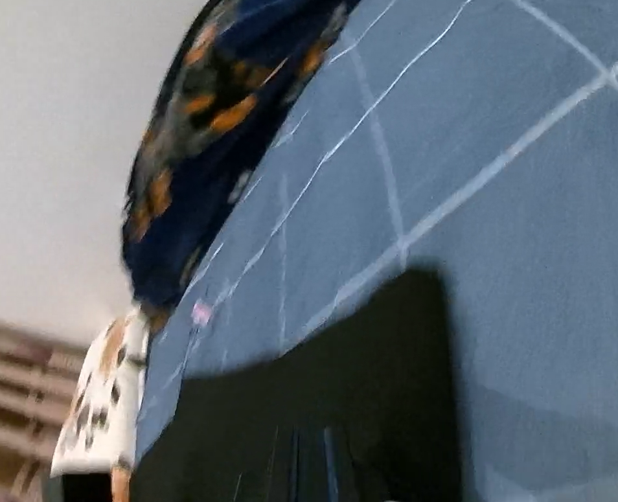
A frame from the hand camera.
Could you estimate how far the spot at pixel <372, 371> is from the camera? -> 16.4cm.
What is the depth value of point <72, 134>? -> 64.3cm.
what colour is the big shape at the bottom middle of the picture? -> it's black.
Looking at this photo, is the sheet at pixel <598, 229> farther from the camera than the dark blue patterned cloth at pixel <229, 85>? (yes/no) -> No.
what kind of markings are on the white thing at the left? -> black and brown spots
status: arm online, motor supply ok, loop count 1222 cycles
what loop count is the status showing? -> the loop count is 1222 cycles.
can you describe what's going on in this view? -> it's a tilted, blurry view over a blue-grey sheet, with a bundle of dark blue fabric along its far edge. there's a white item and some brown bars over on the left. a big dark shape fills part of the foreground.
